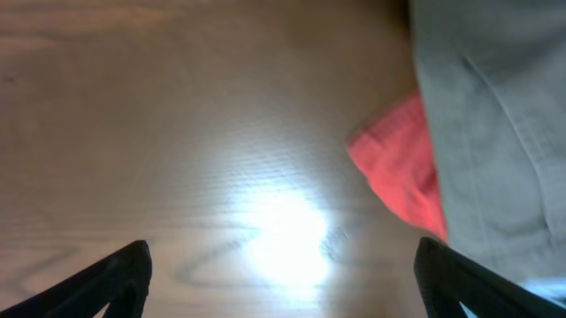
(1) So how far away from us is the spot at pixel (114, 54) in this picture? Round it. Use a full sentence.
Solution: The distance from the camera to the spot at pixel (114, 54) is 22 cm.
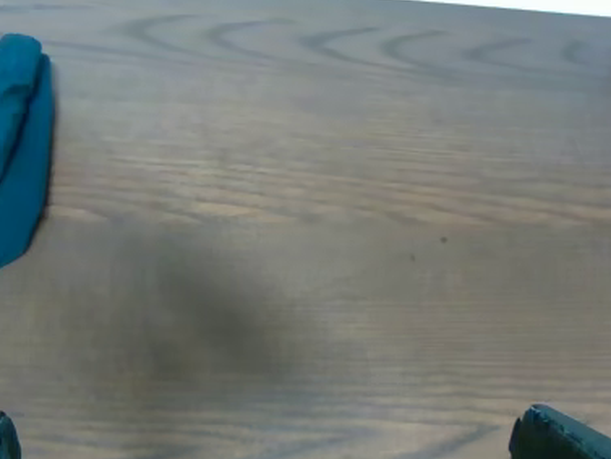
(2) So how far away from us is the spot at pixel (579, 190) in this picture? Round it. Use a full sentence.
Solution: The distance from the camera to the spot at pixel (579, 190) is 55 cm.
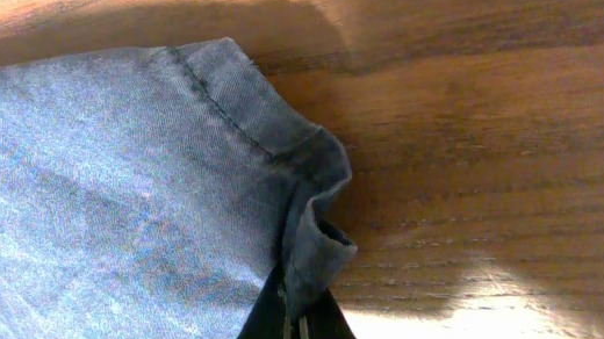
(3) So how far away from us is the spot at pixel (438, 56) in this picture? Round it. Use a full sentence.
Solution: The distance from the camera to the spot at pixel (438, 56) is 7 cm.
